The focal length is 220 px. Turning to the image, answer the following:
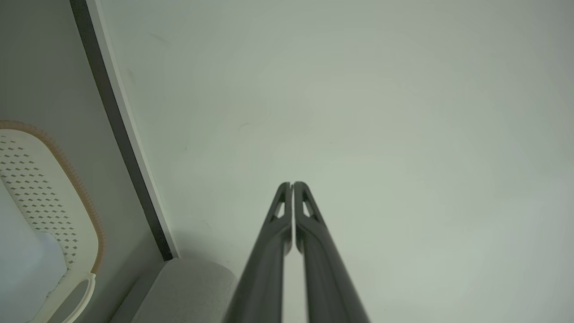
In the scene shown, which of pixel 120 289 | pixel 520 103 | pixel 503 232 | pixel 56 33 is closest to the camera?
pixel 56 33

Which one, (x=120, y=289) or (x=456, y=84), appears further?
(x=120, y=289)

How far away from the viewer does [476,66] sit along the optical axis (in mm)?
504

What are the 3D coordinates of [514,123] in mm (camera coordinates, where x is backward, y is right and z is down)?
(-561, 615, -129)

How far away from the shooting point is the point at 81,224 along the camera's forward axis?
1.252ft

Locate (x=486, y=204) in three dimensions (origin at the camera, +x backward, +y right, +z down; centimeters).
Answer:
(-68.9, 65.4, 11.2)

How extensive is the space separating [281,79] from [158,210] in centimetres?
58.6

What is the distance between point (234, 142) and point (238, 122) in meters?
0.059

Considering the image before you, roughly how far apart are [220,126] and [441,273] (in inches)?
39.44

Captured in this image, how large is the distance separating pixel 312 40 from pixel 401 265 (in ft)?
2.800

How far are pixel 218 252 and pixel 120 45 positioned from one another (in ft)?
2.335

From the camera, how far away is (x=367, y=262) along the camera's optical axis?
843 mm

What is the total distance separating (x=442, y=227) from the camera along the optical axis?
2.440 feet

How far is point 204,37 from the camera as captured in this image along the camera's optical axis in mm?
490

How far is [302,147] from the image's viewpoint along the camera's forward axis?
0.619 metres

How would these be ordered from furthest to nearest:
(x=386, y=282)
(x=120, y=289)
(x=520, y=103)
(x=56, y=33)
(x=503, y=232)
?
1. (x=386, y=282)
2. (x=503, y=232)
3. (x=120, y=289)
4. (x=520, y=103)
5. (x=56, y=33)

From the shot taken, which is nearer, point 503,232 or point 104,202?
point 104,202

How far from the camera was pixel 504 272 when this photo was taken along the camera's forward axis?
0.846 m

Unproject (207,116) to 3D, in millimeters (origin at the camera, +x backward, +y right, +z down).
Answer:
(-580, -211, -145)

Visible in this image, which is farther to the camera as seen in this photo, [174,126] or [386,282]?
[386,282]

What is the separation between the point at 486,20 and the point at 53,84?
0.950 meters

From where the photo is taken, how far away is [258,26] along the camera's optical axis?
47.8 centimetres

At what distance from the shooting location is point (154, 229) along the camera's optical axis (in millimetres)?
777
